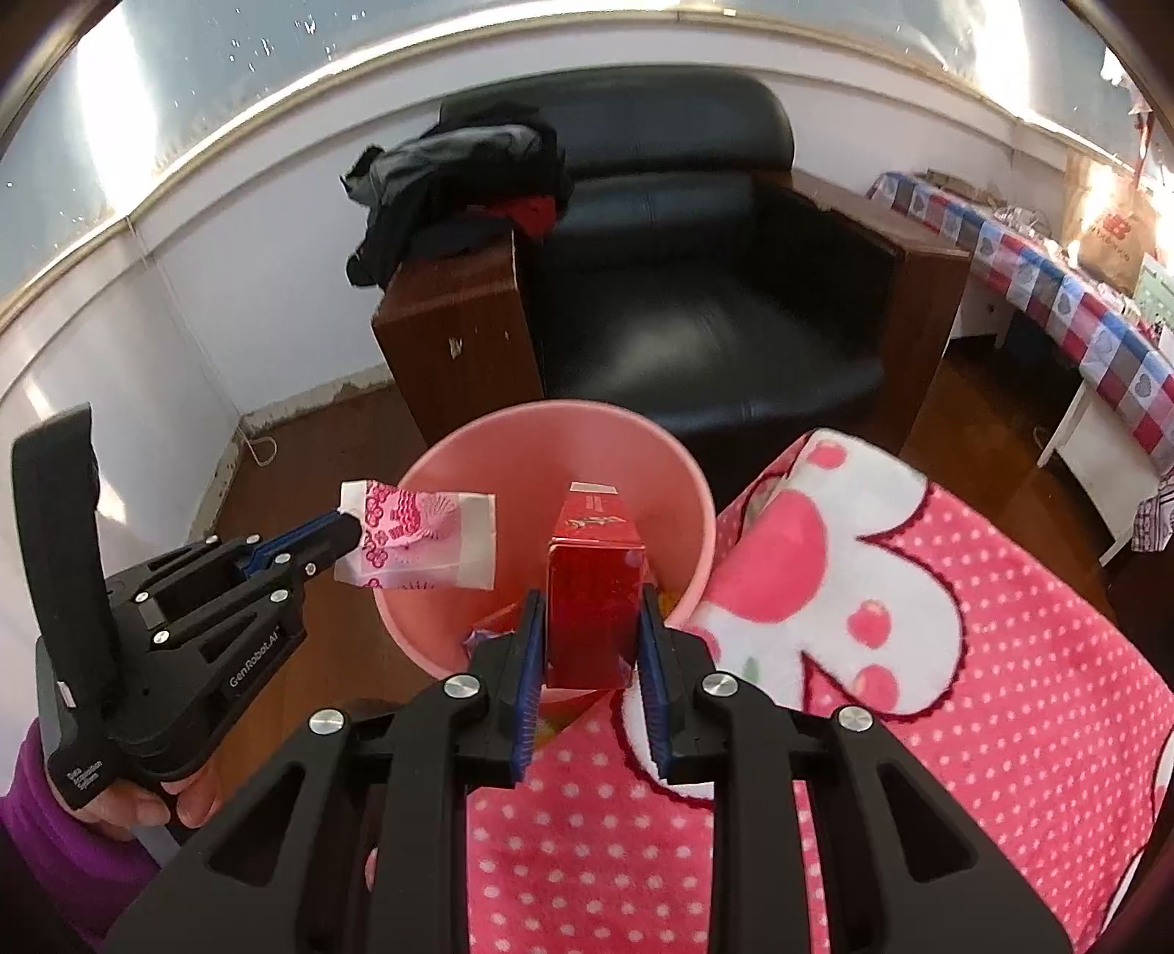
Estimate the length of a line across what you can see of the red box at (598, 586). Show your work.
True span ≈ 2.1 cm
Edges: (548, 585), (640, 588)
Apparent span = √((640 − 548)² + (588 − 585)²) = 92 px
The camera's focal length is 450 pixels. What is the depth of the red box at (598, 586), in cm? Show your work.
Depth = focal length × true span ÷ apparent span = 450 × 2.1 ÷ 92 = 10.3 cm
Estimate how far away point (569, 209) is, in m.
0.806
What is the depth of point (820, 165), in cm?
100.0
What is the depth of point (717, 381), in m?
0.628
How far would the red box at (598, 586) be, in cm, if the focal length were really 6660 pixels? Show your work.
Depth = focal length × true span ÷ apparent span = 6660 × 2.1 ÷ 92 = 152.0 cm
